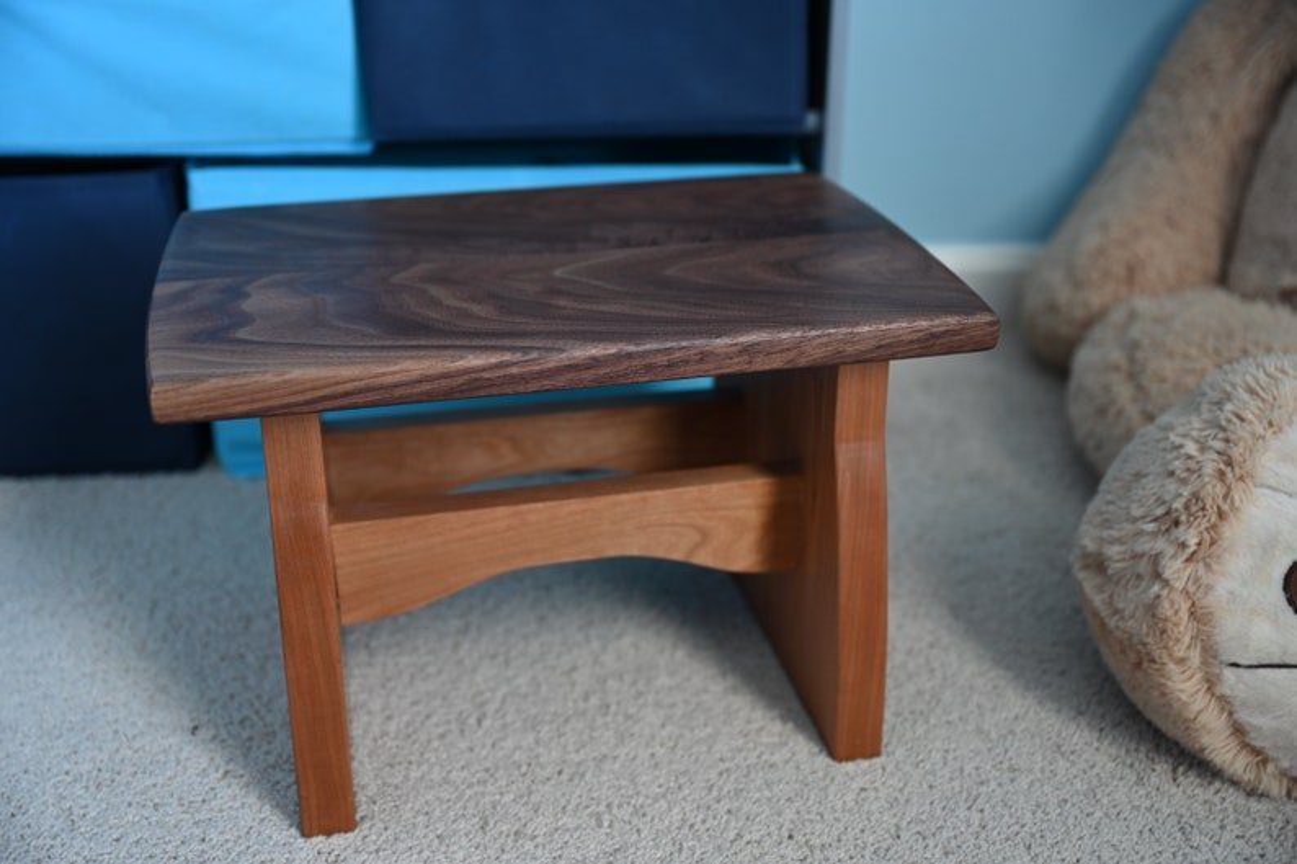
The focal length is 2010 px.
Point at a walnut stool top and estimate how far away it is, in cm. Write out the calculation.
Pixel: (534, 293)
Opposite edges: (149, 325), (966, 286)
Size in pixels = √((966 - 149)² + (325 - 286)²) = 818 px
True size ≈ 37.7 cm
Distance from the camera = focal length · true size / size in pixels = 2010 · 37.7 / 818 = 92.6 cm
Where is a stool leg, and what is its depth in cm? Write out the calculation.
Pixel: (311, 621)
Opposite edges: (291, 418), (330, 833)
Size in pixels = √((330 - 291)² + (833 - 418)²) = 417 px
True size ≈ 19.1 cm
Distance from the camera = focal length · true size / size in pixels = 2010 · 19.1 / 417 = 92.1 cm
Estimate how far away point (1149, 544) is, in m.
0.963
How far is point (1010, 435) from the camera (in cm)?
135.2
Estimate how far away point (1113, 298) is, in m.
1.351
